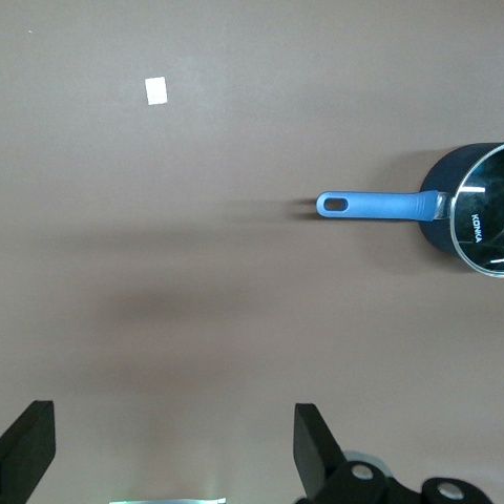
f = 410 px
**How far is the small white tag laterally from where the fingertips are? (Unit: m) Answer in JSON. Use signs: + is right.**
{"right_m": -0.046}

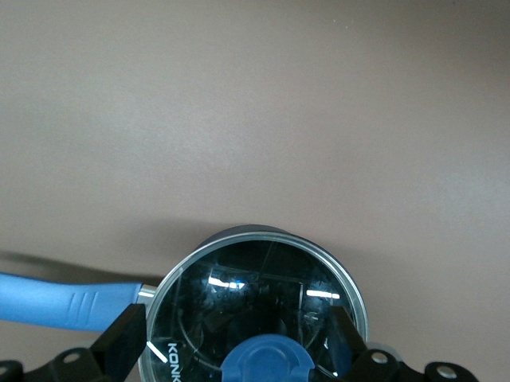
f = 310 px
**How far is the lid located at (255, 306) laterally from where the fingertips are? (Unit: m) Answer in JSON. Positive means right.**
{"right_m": 0.009}

